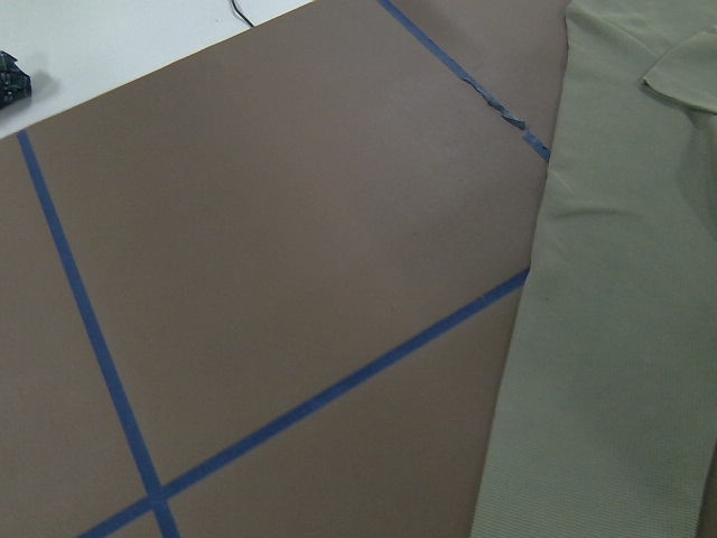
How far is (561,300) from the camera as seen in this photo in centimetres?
39.6

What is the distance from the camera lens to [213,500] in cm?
34.6

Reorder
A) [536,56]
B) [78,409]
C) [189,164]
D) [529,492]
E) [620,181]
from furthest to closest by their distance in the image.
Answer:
[536,56], [189,164], [620,181], [78,409], [529,492]

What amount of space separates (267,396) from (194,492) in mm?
78

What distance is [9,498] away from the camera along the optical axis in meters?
0.353

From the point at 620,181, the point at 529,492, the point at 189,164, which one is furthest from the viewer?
the point at 189,164

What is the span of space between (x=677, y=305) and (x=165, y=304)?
0.394m

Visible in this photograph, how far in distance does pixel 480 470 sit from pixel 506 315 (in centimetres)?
11.5

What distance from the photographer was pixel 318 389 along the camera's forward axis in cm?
37.7

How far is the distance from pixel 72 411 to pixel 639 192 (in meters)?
0.482

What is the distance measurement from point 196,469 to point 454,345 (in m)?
0.201

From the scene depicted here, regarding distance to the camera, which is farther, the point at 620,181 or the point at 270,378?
the point at 620,181

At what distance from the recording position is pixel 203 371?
38.8cm

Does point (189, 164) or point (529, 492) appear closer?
point (529, 492)

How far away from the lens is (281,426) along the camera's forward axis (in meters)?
0.366

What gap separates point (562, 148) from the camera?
46.7cm

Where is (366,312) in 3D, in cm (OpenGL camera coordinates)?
(0.6, -3.1, -40.3)

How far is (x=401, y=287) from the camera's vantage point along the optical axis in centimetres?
41.1

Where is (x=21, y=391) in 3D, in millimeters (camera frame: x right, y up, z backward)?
(-252, -90, -388)

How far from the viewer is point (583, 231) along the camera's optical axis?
42.5 centimetres

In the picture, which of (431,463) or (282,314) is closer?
(431,463)

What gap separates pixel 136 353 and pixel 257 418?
0.110 meters

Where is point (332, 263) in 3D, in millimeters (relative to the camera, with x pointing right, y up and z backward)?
(-22, 7, -425)
